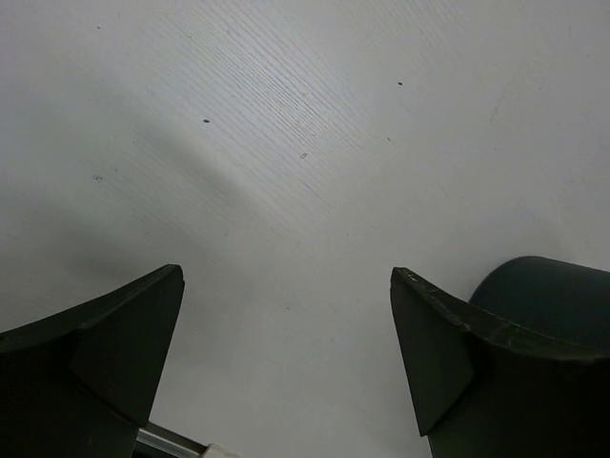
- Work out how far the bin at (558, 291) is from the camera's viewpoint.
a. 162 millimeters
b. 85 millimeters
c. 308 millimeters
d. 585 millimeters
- c
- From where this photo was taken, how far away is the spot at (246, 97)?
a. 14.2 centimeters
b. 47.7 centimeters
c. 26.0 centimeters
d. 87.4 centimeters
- c
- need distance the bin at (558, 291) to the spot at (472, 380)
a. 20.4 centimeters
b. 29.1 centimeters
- b
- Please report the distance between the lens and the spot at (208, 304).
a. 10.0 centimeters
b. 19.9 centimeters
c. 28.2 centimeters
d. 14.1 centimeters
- c
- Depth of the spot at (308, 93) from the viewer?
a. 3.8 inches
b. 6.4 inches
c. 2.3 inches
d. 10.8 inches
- d
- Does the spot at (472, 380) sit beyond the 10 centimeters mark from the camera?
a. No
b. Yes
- a
